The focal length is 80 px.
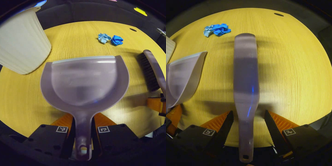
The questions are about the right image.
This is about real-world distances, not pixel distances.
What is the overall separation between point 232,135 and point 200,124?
9.4cm

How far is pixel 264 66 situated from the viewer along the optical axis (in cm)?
14.8

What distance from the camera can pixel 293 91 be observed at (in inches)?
5.55

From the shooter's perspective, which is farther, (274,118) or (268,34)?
(268,34)

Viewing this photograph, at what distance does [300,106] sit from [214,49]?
26.5cm

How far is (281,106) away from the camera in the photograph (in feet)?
0.457

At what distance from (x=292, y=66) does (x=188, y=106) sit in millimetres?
295

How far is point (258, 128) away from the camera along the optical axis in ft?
0.446

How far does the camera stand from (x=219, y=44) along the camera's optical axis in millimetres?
155

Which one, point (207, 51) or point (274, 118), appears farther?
point (207, 51)

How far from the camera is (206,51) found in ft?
0.490

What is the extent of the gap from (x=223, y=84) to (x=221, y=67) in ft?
0.136

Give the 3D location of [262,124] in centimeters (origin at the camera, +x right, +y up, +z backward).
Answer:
(3.0, -10.4, -13.7)

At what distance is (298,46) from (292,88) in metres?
0.140

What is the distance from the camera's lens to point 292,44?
15.1 centimetres

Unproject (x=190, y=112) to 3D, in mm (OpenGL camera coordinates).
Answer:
(-163, -92, -141)

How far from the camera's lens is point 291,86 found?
0.466 ft

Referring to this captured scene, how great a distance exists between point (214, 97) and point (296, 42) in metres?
0.272

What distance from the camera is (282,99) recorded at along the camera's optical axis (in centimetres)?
14.1

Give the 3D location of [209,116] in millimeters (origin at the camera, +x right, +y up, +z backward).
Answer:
(-94, -91, -140)

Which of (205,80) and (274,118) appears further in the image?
(205,80)
